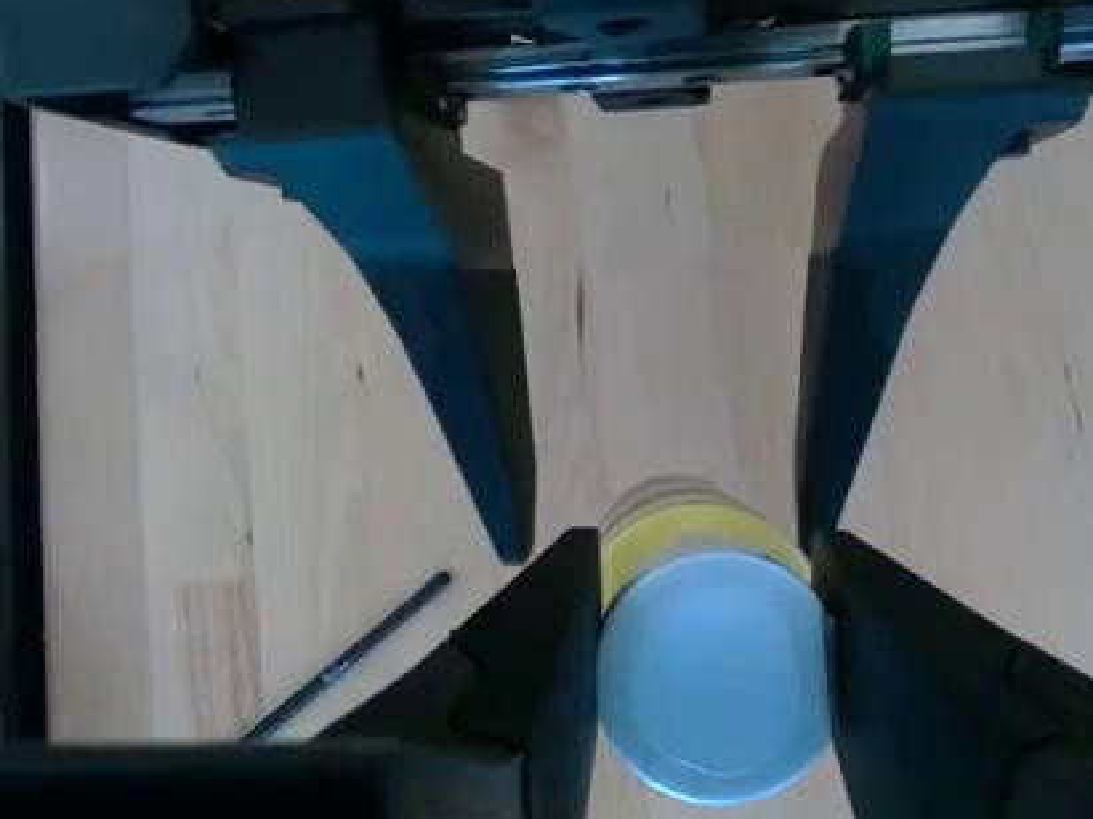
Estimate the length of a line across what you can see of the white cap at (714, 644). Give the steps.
Real size ~ 2.7 cm
Endpoints: (714, 554), (714, 804)
Apparent size = 804 - 554 = 250 px
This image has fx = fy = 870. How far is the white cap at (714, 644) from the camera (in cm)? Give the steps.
Depth = focal length * real size / apparent size = 870 * 2.7 / 250 = 9.4 cm
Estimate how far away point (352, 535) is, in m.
0.324
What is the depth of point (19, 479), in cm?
34.9
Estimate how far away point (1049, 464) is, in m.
0.288
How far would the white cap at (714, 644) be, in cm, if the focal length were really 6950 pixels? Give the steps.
Depth = focal length * real size / apparent size = 6950 * 2.7 / 250 = 75.1 cm
